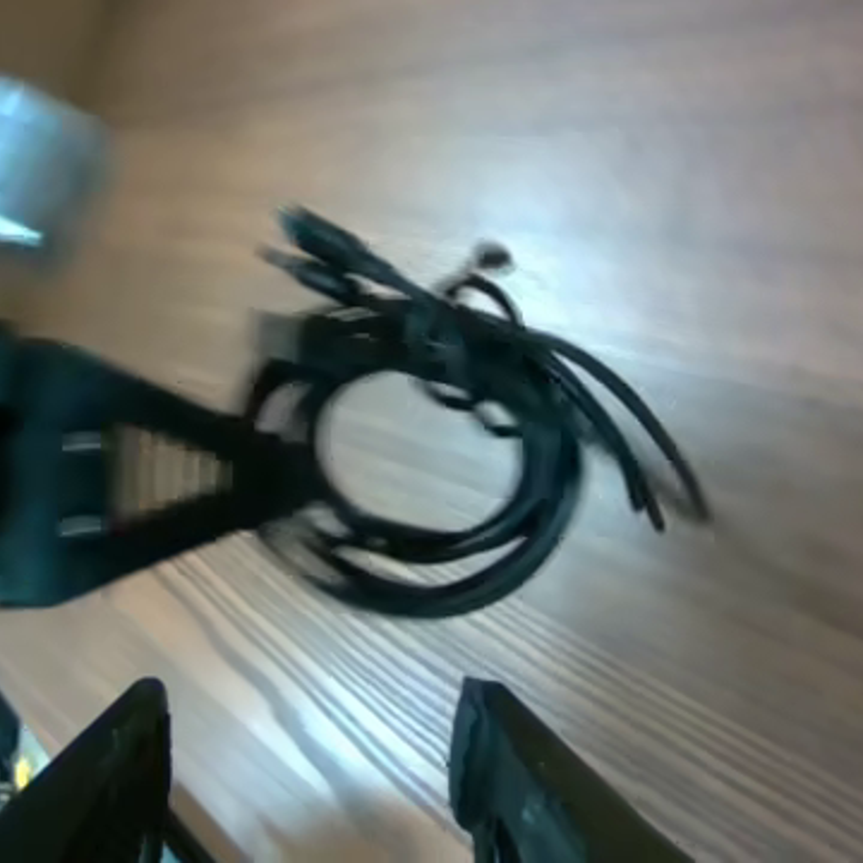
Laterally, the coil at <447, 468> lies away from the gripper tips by 6.2 centimetres to the right.
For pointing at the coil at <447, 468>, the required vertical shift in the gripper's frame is down.
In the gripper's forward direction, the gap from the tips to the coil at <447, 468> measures 28.8 centimetres.
